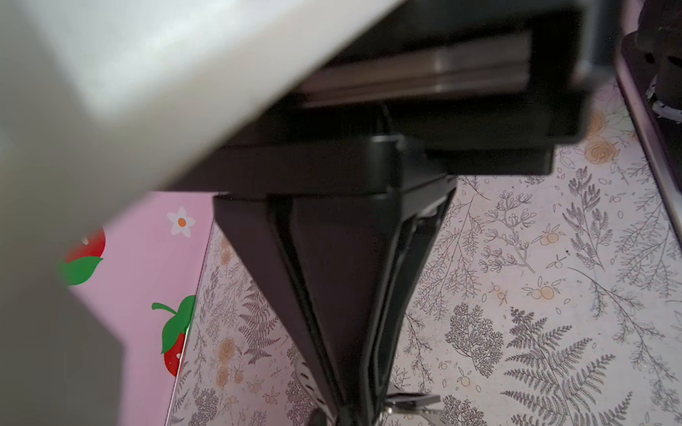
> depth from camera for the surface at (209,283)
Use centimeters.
65.6cm.
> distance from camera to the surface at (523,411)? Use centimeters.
30.9cm.
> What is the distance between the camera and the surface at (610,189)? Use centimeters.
35.6cm.
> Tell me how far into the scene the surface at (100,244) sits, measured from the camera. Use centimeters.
56.7cm.
